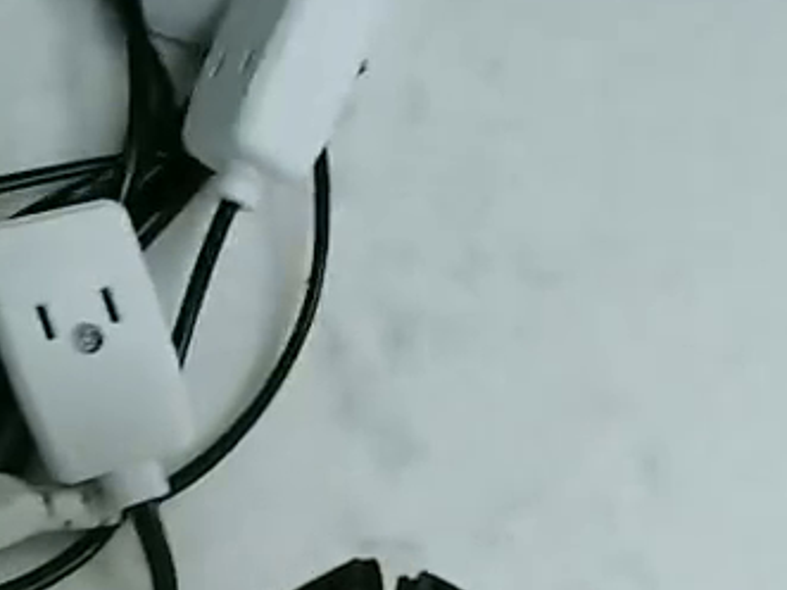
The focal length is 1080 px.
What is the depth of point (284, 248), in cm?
24.8
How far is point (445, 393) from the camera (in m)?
0.245
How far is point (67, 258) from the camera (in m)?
0.198
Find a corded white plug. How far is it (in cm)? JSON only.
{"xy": [303, 13], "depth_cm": 22.9}
